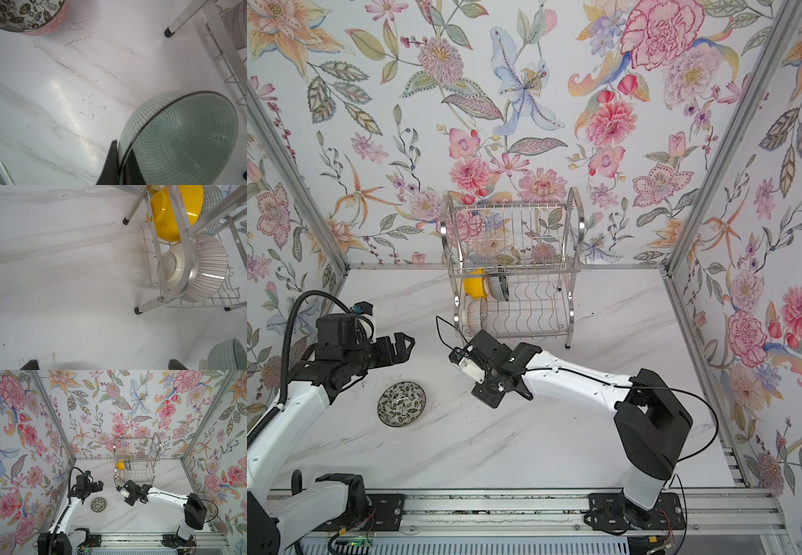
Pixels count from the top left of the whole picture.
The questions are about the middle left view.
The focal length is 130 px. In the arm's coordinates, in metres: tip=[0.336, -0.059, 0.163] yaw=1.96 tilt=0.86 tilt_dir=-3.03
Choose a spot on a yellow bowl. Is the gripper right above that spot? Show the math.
Yellow bowl: pixel (164, 215)
Going straight down, the gripper lands at: (75, 354)
Offset right in the picture ~ 0.137 m
Offset up in the picture ~ 0.228 m
Picture right, in the arm's axes = (cos(yaw), sin(yaw)) = (cos(1.96), sin(1.96)) = (-0.379, 0.925)
Picture up, in the arm's axes = (-sin(yaw), cos(yaw)) = (-0.925, -0.379)
Move = offset right * picture right + offset up * picture up = 0.137 * (-0.379, 0.925) + 0.228 * (-0.925, -0.379) = (-0.263, 0.040) m
Goal = tip + move = (0.336, -0.059) + (-0.263, 0.040) = (0.073, -0.019) m
Length of the move = sqrt((-0.263)**2 + 0.040**2) = 0.266 m
Lined up (within 0.02 m)? 0.266 >= 0.02, so no
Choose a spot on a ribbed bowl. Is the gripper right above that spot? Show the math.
Ribbed bowl: pixel (210, 269)
Going straight down, the gripper lands at: (75, 354)
Offset right in the picture ~ 0.172 m
Offset up in the picture ~ 0.112 m
Picture right, in the arm's axes = (cos(yaw), sin(yaw)) = (cos(1.96), sin(1.96)) = (-0.379, 0.925)
Picture up, in the arm's axes = (-sin(yaw), cos(yaw)) = (-0.925, -0.379)
Move = offset right * picture right + offset up * picture up = 0.172 * (-0.379, 0.925) + 0.112 * (-0.925, -0.379) = (-0.169, 0.117) m
Goal = tip + move = (0.336, -0.059) + (-0.169, 0.117) = (0.167, 0.058) m
Length of the move = sqrt((-0.169)**2 + 0.117**2) = 0.206 m
Lined up (within 0.02 m)? 0.206 >= 0.02, so no
